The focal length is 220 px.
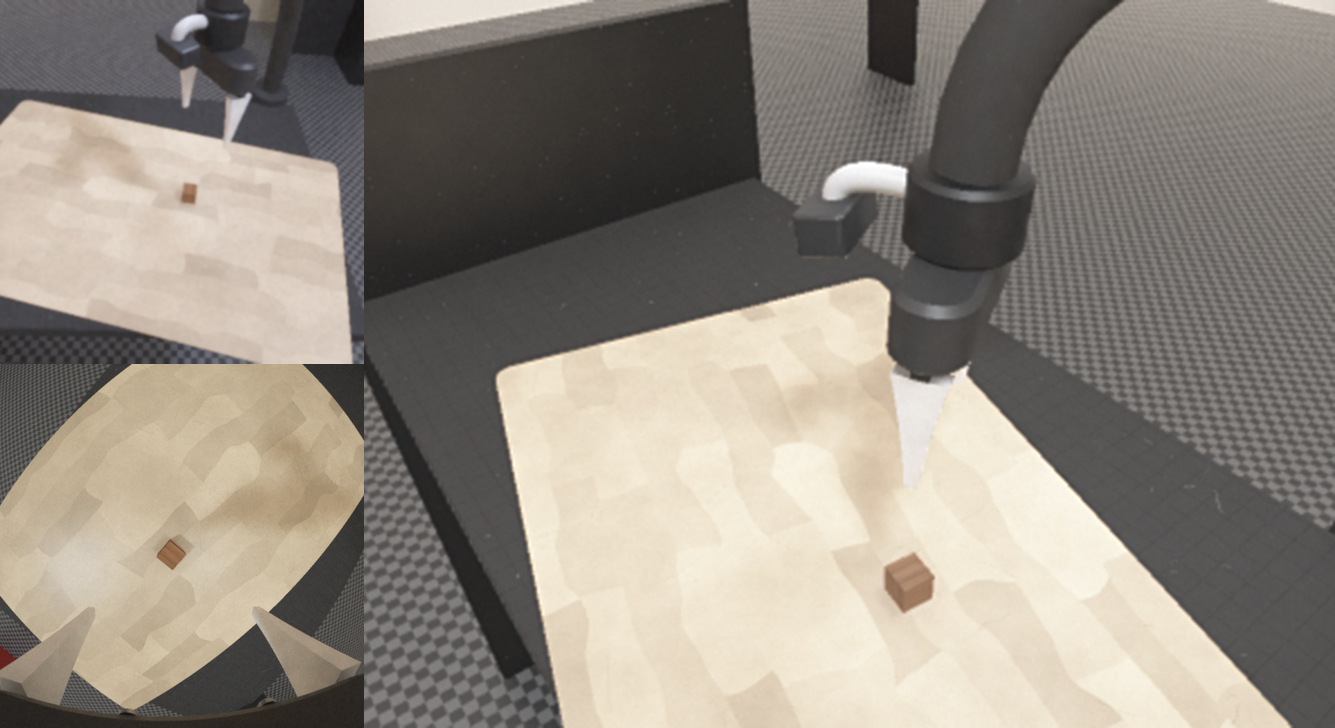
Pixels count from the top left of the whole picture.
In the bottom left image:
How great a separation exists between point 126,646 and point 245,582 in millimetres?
199

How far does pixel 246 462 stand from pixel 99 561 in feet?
0.786

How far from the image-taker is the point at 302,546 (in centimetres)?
29.6

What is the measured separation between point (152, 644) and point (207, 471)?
257 millimetres

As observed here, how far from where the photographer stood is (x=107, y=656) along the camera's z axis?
0.300 metres

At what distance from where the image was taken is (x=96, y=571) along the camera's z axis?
11.06 inches

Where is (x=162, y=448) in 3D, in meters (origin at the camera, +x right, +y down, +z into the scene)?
(-0.024, -0.127, 0.265)

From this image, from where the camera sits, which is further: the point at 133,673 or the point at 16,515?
the point at 133,673

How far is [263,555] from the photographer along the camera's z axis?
0.293 meters

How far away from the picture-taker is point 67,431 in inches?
9.90

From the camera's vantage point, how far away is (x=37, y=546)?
0.270 metres

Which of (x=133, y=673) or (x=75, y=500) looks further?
(x=133, y=673)

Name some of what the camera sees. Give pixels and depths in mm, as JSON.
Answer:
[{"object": "cube", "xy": [171, 555], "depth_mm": 259}]

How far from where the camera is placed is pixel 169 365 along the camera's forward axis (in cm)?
24.7

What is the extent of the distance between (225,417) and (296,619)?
1.069 feet

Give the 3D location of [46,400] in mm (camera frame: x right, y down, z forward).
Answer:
(-721, -810, 845)

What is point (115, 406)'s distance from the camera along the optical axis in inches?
9.92
